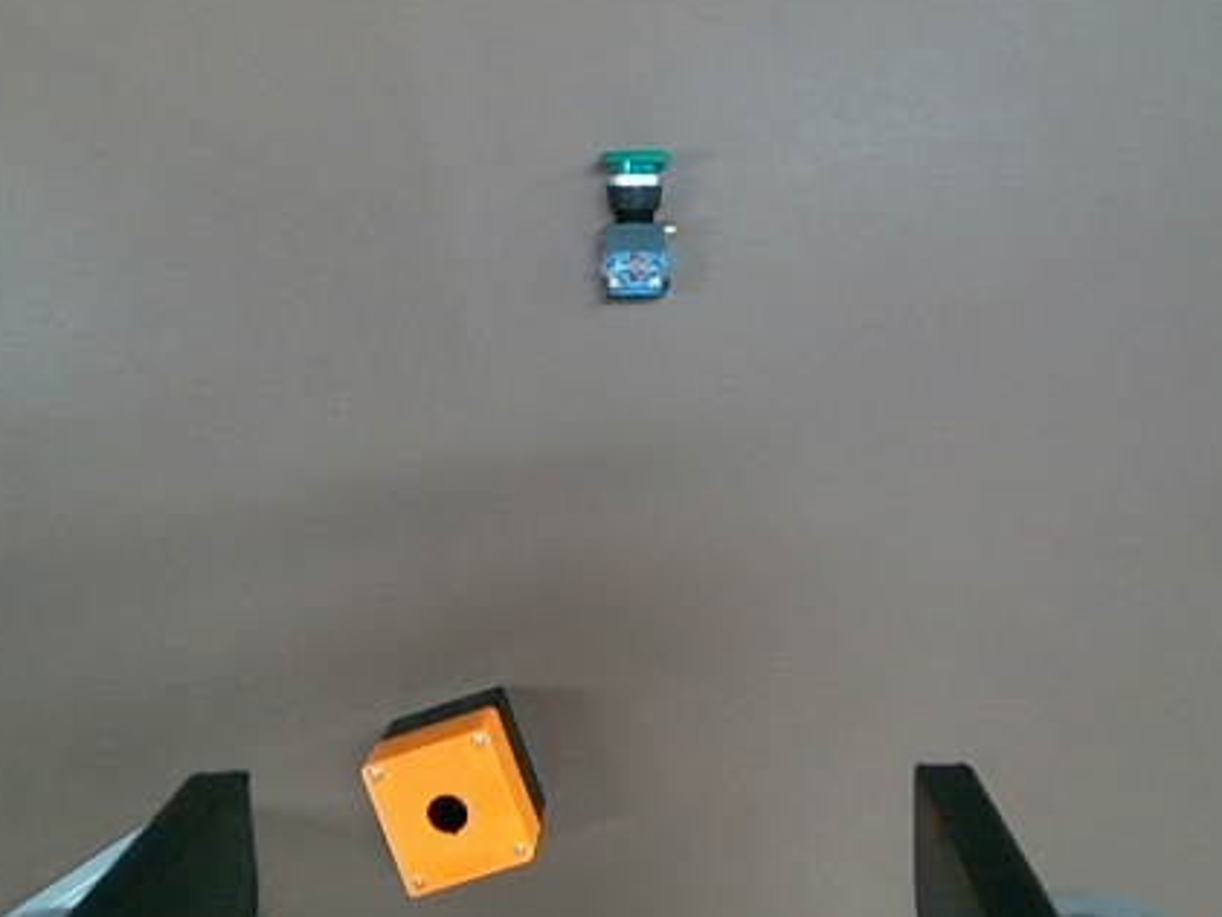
The orange box is roughly 8.6 centimeters across.
The camera is separated from the orange box by 59.6 centimeters.
